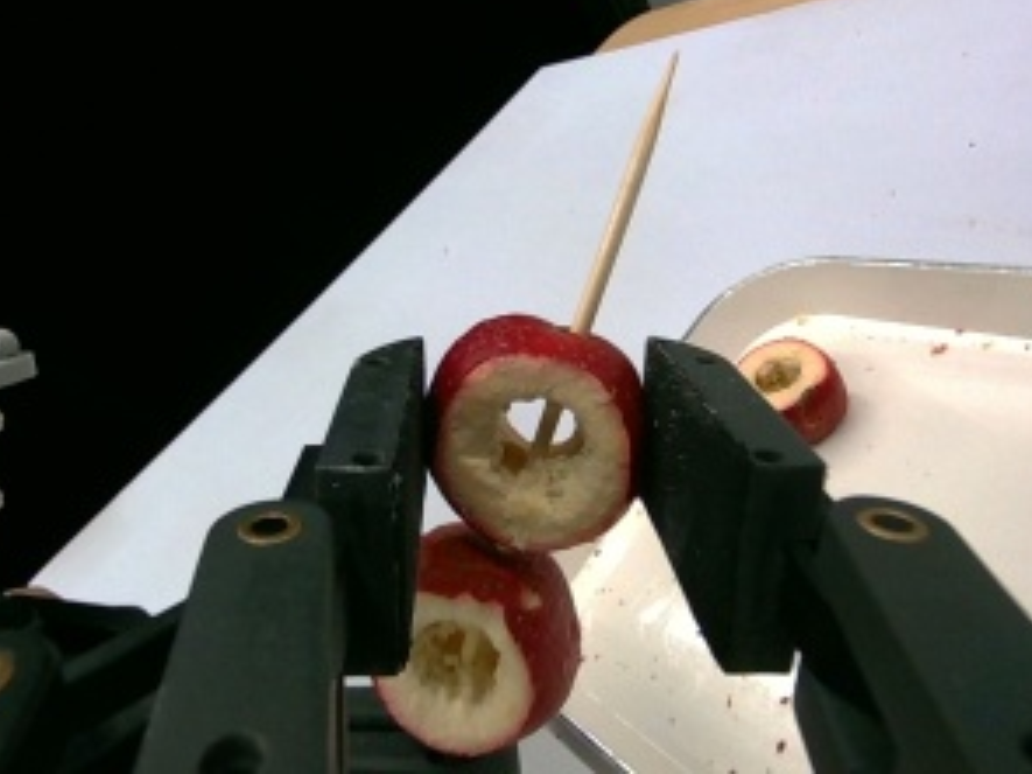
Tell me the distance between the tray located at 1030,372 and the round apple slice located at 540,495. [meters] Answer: 0.163 m
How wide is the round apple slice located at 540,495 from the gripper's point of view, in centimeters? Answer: 2.2 cm
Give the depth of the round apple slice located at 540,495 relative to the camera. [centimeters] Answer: 8.1 cm
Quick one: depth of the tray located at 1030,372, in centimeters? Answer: 18.2 cm
